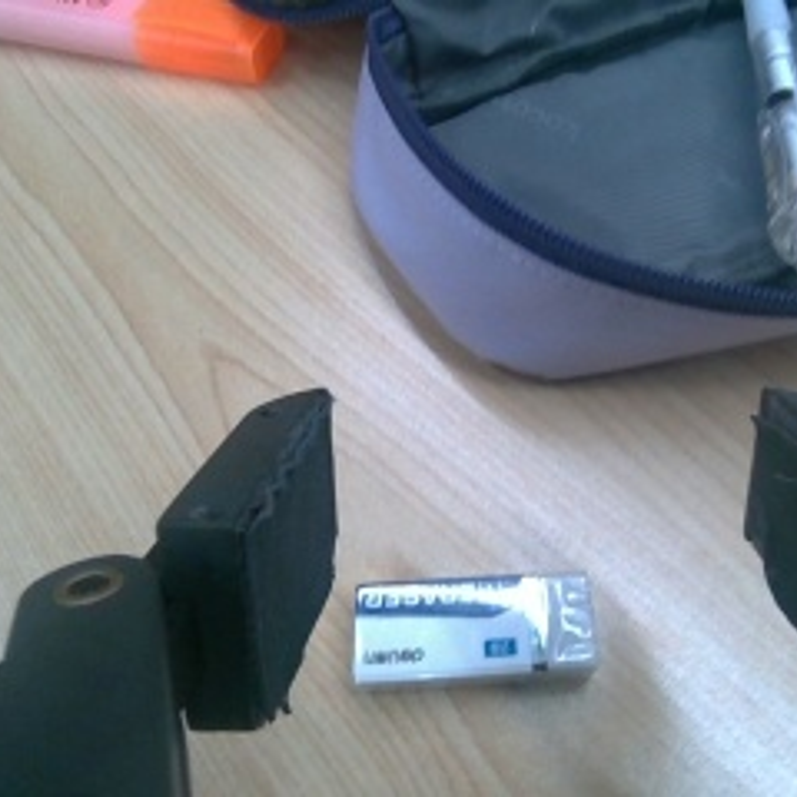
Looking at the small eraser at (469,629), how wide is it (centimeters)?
~1.8 centimeters
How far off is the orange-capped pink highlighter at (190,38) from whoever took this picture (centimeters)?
~21.9 centimeters
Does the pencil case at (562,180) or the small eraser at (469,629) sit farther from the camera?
the pencil case
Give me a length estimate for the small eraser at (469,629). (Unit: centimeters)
~4.2 centimeters
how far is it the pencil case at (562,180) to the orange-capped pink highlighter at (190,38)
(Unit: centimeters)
~12.6 centimeters
